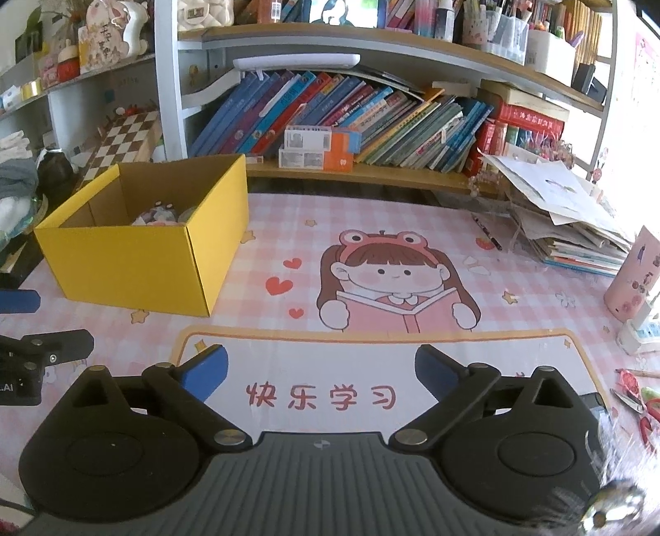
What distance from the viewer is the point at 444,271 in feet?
1.345

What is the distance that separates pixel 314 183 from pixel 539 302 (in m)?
0.503

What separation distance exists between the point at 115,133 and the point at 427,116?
0.668m

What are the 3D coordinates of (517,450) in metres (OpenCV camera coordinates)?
(0.039, 0.034, 0.044)

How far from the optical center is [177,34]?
0.381 meters

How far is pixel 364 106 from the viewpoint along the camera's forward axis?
21.07 inches

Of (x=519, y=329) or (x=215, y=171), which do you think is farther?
(x=215, y=171)

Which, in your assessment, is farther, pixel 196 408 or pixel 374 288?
pixel 374 288

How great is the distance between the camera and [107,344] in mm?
280

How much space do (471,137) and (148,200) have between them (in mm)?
646

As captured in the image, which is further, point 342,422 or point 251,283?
point 251,283

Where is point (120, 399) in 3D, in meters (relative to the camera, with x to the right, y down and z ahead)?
(-0.049, 0.031, 0.060)

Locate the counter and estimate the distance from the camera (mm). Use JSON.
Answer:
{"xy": [536, 313], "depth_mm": 350}

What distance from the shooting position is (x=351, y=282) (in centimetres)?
38.5

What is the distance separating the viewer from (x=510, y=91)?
0.472 metres

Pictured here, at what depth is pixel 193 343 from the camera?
11.71 inches

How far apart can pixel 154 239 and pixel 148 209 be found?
260 mm

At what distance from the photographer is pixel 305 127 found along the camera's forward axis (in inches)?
21.48
